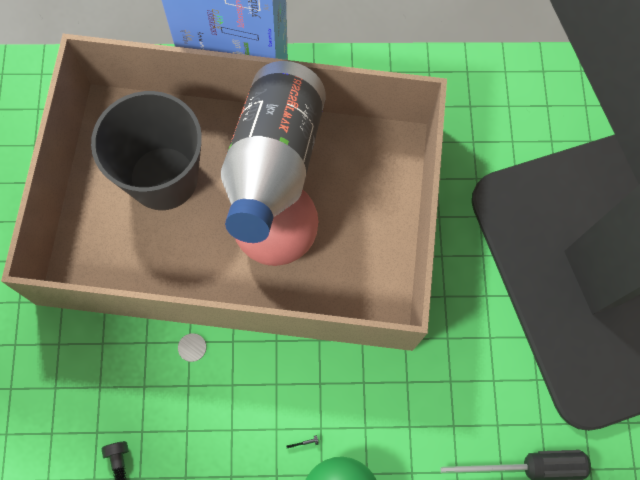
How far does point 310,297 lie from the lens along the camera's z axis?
2.038 ft

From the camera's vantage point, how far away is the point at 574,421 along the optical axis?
0.590 m

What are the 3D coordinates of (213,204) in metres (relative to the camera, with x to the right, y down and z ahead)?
(-0.088, -0.029, 0.643)

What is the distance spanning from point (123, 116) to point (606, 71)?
0.355 meters

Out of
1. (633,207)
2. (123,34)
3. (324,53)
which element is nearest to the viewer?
(633,207)

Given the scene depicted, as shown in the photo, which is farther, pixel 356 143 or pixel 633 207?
pixel 356 143

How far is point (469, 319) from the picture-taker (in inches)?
24.49

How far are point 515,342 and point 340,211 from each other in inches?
6.89

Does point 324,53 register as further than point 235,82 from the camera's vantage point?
Yes

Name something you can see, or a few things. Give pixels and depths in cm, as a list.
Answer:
- bottle (271, 147): 52.7 cm
- cup (149, 148): 64.8 cm

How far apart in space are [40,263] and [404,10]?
3.951 feet

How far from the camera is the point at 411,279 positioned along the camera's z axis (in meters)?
0.628

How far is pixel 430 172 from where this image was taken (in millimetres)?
601

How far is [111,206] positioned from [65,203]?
3.8cm

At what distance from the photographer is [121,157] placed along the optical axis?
0.622 meters

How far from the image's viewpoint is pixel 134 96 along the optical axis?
1.926 ft

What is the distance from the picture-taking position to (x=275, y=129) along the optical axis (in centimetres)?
53.9

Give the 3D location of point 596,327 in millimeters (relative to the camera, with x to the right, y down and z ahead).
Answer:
(217, 69, 612)
